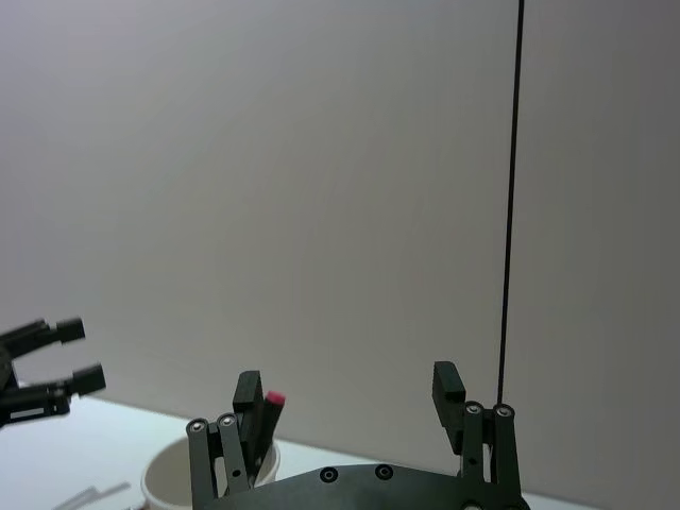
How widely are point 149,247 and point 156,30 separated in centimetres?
25.3

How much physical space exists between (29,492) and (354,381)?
36.0 cm

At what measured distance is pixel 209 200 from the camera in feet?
1.588

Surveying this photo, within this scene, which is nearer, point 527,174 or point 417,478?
point 417,478

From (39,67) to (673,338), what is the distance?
2.512ft

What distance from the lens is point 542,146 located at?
1.172ft

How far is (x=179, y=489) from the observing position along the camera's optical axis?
0.306 meters

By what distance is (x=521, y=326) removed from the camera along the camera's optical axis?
388 millimetres

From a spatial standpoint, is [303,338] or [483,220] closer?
[483,220]

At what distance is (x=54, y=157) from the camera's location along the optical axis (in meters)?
0.559

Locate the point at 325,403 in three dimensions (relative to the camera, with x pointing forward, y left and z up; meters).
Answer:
(0.475, 0.012, -0.168)

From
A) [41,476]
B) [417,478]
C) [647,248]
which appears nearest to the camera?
[417,478]

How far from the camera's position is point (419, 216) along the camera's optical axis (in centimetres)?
40.5

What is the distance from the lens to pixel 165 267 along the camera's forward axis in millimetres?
524

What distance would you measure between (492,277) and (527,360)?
85 mm

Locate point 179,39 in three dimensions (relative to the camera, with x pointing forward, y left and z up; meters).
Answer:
(0.459, 0.174, 0.239)

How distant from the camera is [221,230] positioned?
486mm

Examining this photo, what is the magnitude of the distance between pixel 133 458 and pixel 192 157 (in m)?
0.355

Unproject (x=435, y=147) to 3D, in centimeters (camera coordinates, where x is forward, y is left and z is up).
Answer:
(38.8, -9.2, 10.1)

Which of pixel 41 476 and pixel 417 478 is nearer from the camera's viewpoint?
pixel 417 478

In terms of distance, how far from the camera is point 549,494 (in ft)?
1.328

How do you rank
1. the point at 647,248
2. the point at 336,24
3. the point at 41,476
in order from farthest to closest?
the point at 41,476
the point at 336,24
the point at 647,248

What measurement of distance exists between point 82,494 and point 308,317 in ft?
0.969
